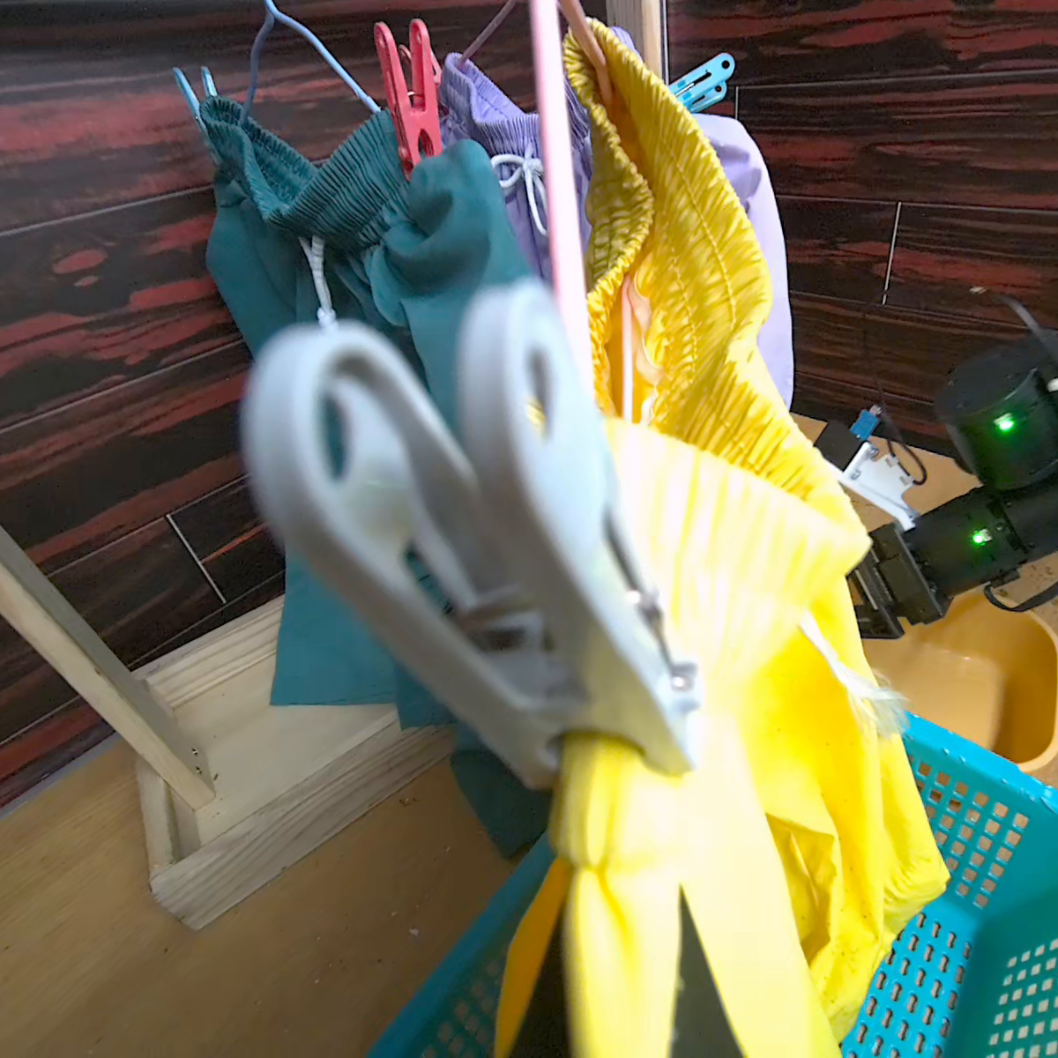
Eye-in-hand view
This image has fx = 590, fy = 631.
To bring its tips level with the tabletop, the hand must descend 333 millimetres.
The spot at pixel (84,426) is 242 millimetres above the tabletop.
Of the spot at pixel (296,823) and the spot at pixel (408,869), the spot at pixel (296,823) is higher.
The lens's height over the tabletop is 432 millimetres.
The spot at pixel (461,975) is 115 millimetres above the tabletop.
